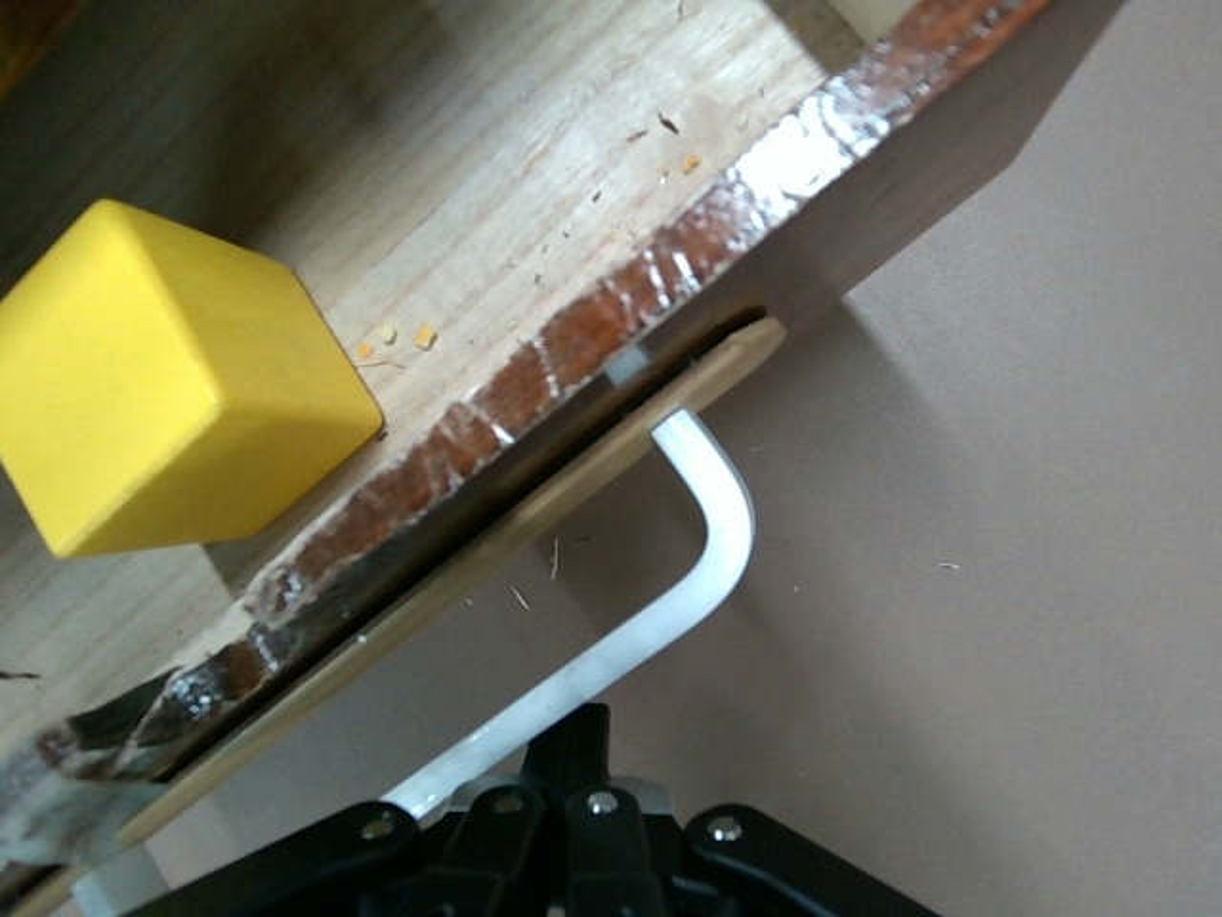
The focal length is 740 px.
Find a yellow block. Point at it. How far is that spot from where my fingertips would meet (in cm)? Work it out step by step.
Where the fingertips would meet: at (570, 746), depth ≈ 16.4 cm
Yellow block: at (180, 390), depth ≈ 12.8 cm
Ahead = object depth − fingertip depth = 12.8 − 16.4 = -3.6 cm
Right of the fingertips ≈ -6.6 cm
Down from the fingertips ≈ -7.6 cm
Total distance = √(ahead² + right² + down²) = √((-3.6)² + (-6.6)² + (-7.6)²) = 10.7 cm
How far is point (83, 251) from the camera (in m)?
0.133
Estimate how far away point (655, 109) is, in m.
0.159
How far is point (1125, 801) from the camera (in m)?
0.256
